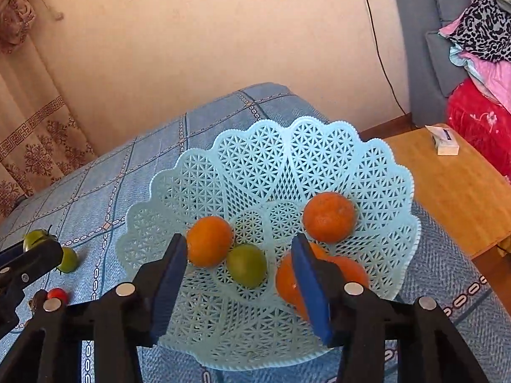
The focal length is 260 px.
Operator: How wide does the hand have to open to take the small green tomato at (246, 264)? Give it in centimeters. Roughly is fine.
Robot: It measures about 3 cm.
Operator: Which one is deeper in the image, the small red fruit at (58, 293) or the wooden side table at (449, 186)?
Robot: The wooden side table is the more distant one.
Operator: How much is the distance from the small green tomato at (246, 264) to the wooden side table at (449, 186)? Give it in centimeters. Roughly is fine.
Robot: approx 81 cm
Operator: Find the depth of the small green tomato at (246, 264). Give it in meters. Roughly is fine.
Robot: Roughly 0.17 m.
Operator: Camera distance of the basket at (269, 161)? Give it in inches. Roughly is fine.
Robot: About 10 in from the camera.
